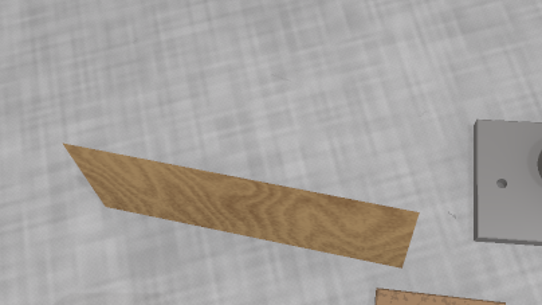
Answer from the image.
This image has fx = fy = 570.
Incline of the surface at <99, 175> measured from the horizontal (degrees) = 77
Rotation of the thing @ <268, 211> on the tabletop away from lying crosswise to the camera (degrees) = 14
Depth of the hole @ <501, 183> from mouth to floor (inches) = 0.2
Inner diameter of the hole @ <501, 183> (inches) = 0.2
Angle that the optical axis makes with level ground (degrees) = 67
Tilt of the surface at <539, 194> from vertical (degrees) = 90
